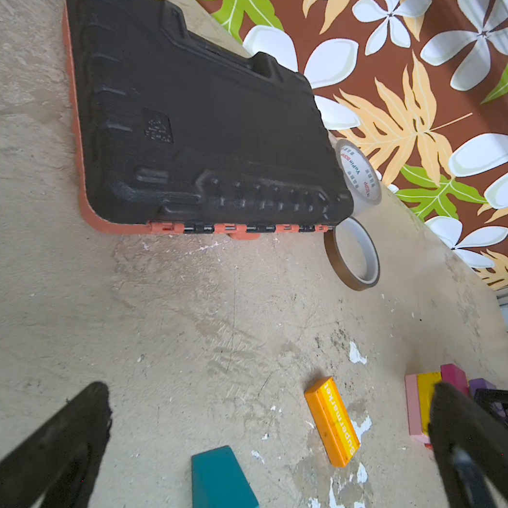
How far is the pink brick located at (413, 404) in front of your fingers, counting only the direction they point?
7.1 in

which way to nudge the arm for the pink brick located at (413, 404), left or right
right

